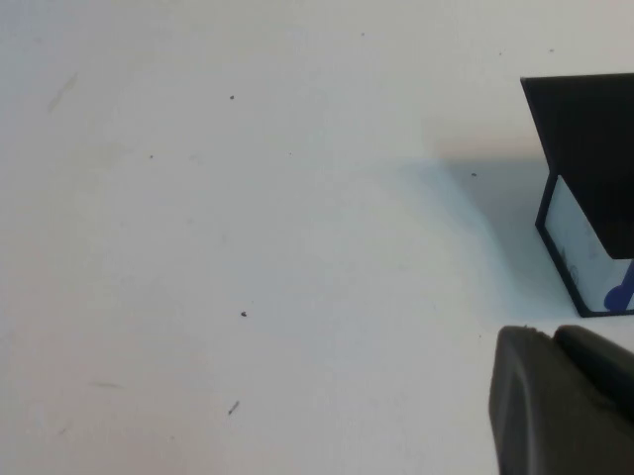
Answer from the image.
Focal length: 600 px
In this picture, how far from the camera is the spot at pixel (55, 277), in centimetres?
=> 30.5 centimetres
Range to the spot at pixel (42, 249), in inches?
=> 12.6 inches
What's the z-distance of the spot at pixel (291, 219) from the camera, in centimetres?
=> 33.5 centimetres
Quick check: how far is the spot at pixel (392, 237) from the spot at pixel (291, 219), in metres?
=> 0.057 metres
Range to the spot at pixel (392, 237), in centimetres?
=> 32.1 centimetres
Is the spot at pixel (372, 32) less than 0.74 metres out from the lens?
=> Yes
